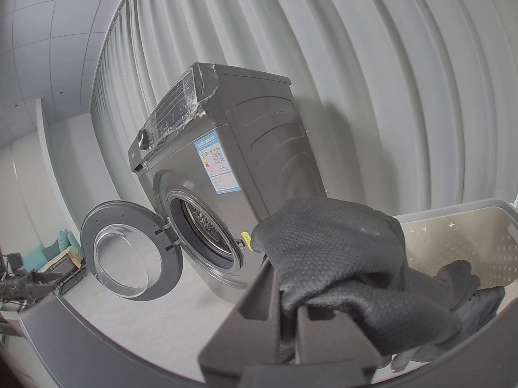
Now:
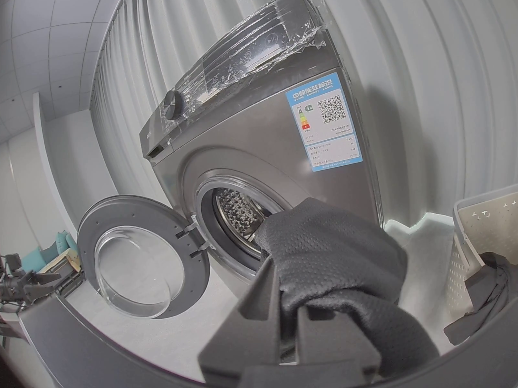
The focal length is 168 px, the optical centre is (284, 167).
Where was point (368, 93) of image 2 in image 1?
[326, 108]
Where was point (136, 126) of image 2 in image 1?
[132, 134]
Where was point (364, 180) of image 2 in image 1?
[245, 202]
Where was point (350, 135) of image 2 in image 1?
[229, 172]
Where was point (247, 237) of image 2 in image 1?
[210, 236]
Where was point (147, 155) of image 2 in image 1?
[133, 170]
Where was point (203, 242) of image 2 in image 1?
[176, 238]
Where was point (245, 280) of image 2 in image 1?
[209, 272]
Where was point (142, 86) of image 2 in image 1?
[136, 97]
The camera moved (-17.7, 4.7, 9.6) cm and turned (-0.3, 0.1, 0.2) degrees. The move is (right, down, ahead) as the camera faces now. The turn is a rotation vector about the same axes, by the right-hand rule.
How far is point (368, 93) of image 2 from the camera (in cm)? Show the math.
In image 1: (326, 108)
Lens distortion: too large to triangulate
Depth by eye ≈ 65.6 cm
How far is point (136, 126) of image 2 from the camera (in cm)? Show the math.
In image 1: (132, 134)
Lens distortion: too large to triangulate
Depth by eye ≈ 138.5 cm
